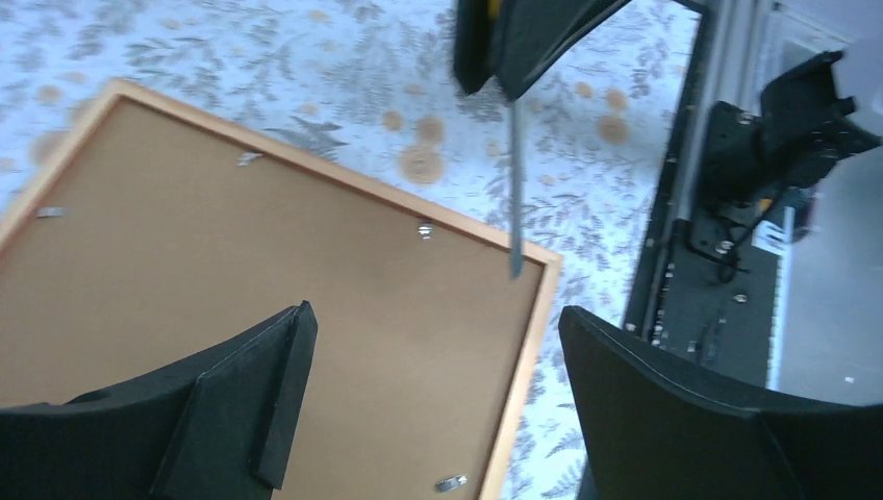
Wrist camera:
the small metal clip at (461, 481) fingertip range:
25.3 cm.
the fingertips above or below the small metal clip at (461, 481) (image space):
Above.
